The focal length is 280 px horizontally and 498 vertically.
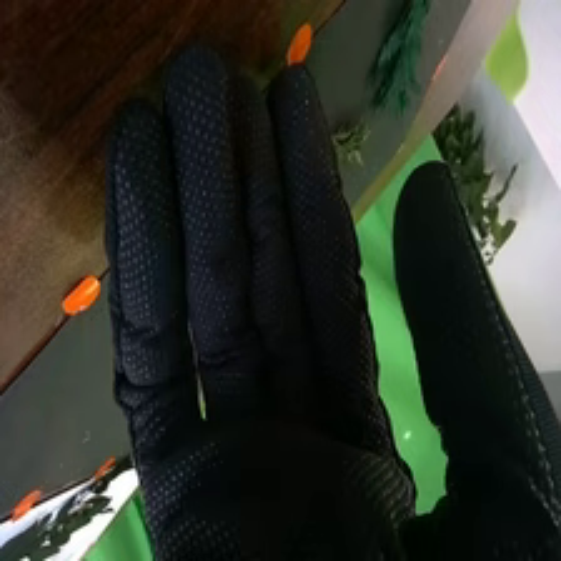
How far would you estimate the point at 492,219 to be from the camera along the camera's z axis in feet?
9.10

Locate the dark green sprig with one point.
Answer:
[404,56]

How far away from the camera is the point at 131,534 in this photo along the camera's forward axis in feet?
4.25

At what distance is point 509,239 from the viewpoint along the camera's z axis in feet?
9.14

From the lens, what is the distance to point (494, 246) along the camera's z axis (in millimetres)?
2799

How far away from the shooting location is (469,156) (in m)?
2.80

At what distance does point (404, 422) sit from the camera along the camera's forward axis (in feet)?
4.29

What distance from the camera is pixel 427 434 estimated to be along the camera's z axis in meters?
1.31
